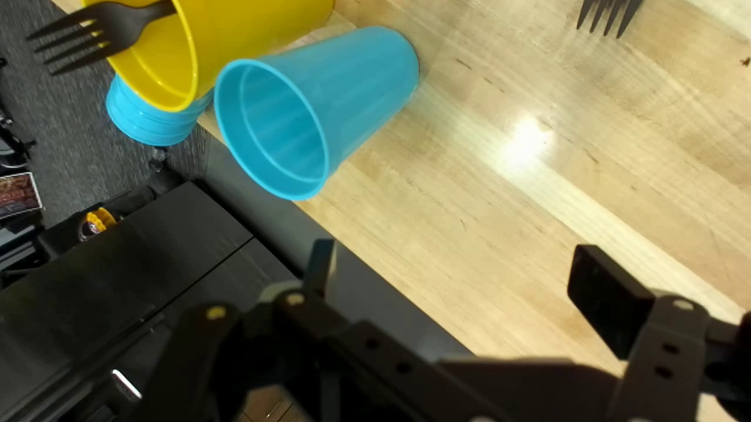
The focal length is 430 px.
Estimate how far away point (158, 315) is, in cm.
189.4
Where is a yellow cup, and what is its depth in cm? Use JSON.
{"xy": [220, 31], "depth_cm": 21.3}
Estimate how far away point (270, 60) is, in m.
0.19
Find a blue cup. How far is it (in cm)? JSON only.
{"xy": [308, 98], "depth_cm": 18.9}
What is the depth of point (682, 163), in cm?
22.8
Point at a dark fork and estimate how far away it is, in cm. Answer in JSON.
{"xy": [118, 21], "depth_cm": 23.5}
